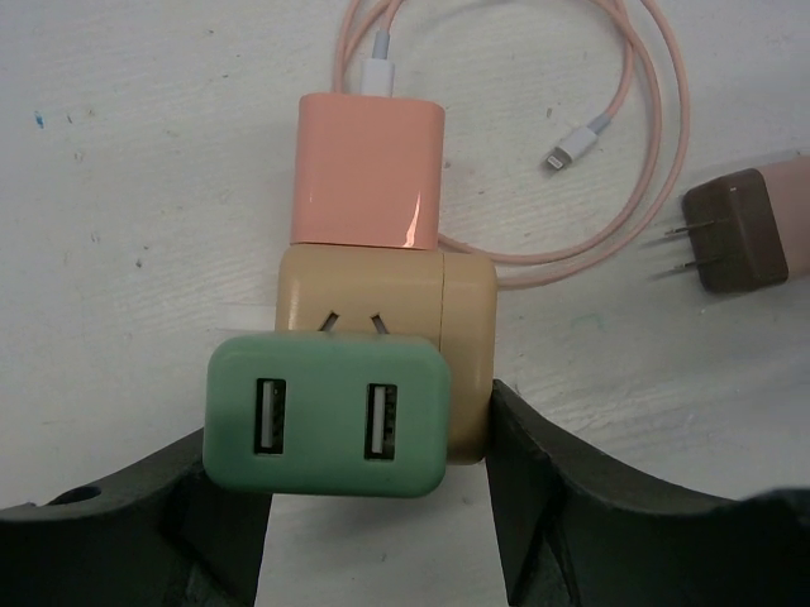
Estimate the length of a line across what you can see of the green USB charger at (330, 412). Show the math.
True span: about 3.9 cm
Opposite edges: (206, 408), (448, 417)
Span in pixels = sqrt((448 - 206)^2 + (417 - 408)^2) = 242 px
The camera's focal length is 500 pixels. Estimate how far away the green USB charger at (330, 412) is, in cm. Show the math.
Distance = focal length * true span / span in pixels = 500 * 3.9 / 242 = 8.1 cm
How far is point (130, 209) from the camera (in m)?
0.178
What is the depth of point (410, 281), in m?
0.125
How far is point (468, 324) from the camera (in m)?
0.126
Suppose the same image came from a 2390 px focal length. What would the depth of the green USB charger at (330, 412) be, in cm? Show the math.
Distance = focal length * true span / span in pixels = 2390 * 3.9 / 242 = 38.5 cm
